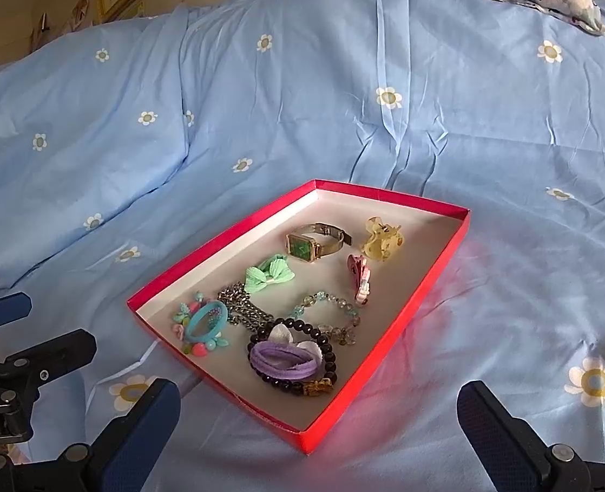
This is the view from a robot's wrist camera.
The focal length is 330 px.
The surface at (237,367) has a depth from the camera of 0.220 metres.
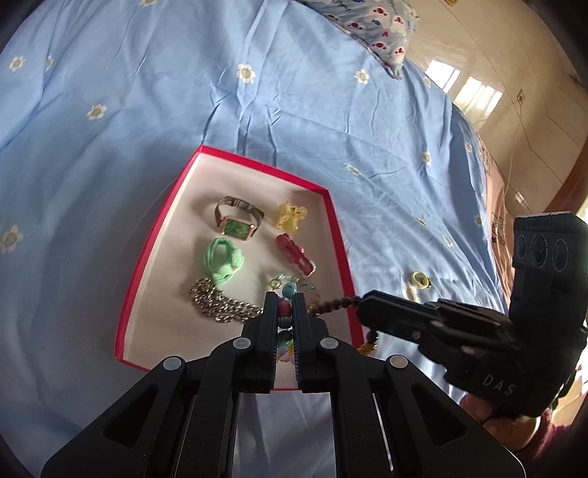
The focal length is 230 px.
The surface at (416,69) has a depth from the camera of 0.495 metres.
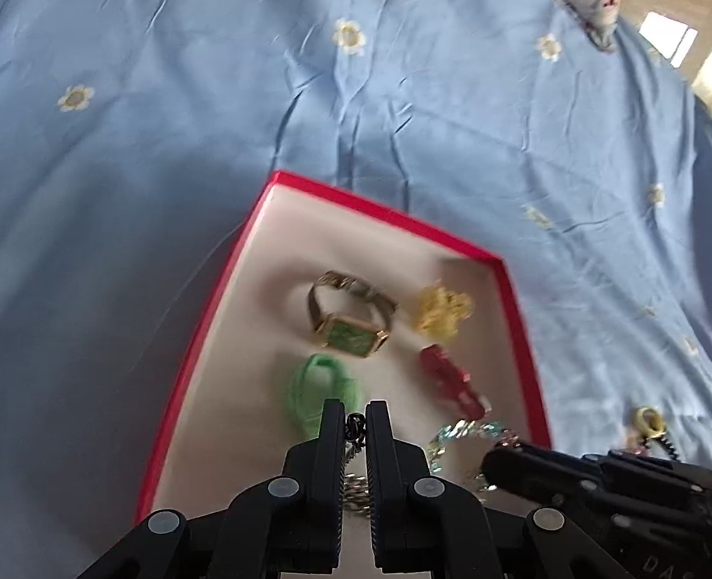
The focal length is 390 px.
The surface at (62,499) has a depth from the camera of 0.120 metres.
